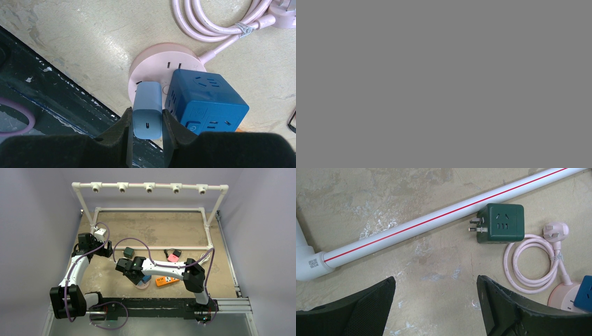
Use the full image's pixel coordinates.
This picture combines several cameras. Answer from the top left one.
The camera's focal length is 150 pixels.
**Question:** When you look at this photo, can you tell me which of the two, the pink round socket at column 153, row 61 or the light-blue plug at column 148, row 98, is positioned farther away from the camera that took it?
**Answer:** pink round socket

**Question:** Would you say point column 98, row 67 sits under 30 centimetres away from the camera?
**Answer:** yes

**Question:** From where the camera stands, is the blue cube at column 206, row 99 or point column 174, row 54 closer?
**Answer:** blue cube at column 206, row 99

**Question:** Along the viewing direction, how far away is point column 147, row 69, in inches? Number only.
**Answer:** 6.8

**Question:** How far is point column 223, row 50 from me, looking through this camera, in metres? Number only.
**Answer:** 0.195

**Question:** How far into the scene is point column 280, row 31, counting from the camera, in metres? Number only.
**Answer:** 0.186

